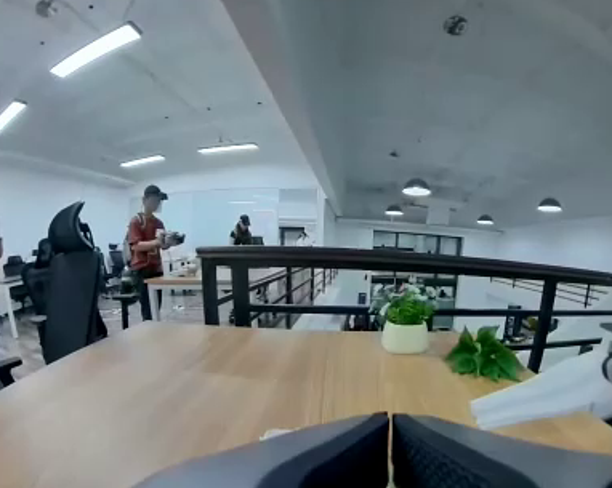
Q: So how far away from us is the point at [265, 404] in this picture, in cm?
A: The point at [265, 404] sits about 37.2 cm away.
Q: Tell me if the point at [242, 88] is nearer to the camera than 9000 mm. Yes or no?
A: Yes.
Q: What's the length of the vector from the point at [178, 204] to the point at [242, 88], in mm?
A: The distance is about 3024 mm.
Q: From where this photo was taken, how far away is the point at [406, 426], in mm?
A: I'd say 73 mm.
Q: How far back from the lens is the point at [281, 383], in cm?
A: I'd say 44.3 cm.
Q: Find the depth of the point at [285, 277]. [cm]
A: 229.8 cm, roughly.
